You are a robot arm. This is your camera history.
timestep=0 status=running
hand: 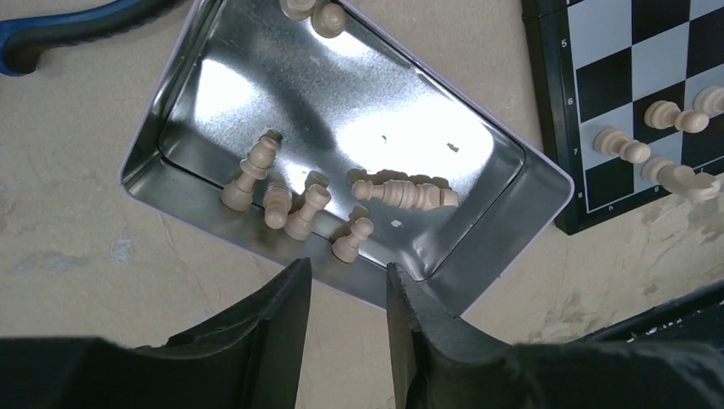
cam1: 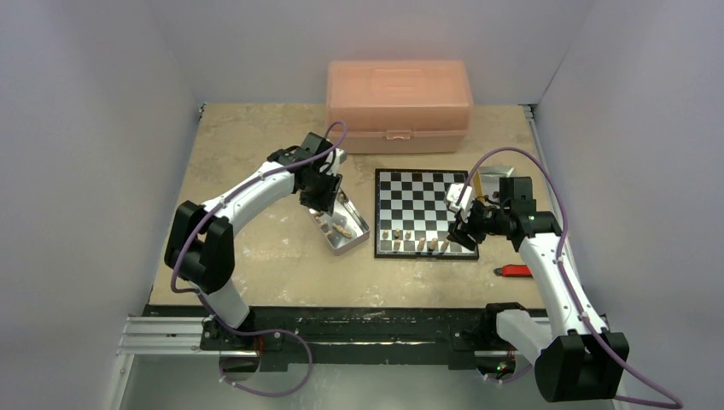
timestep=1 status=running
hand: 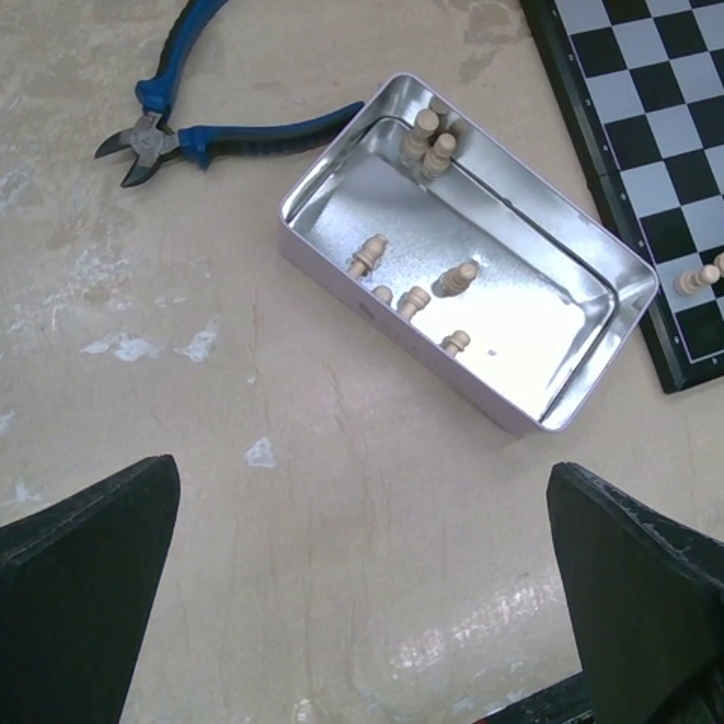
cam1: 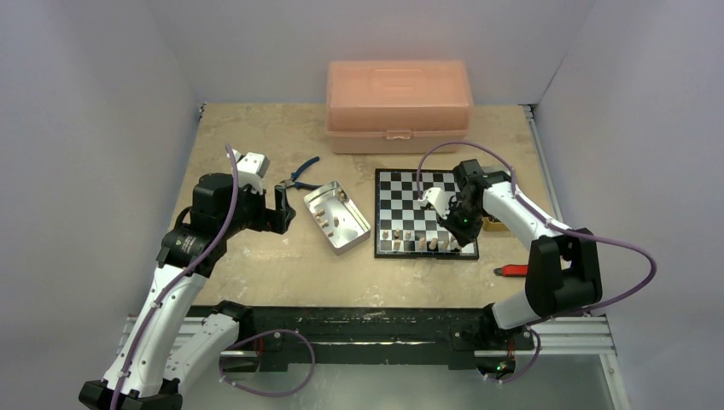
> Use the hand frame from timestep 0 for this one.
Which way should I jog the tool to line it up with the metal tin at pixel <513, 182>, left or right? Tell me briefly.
Looks like right.
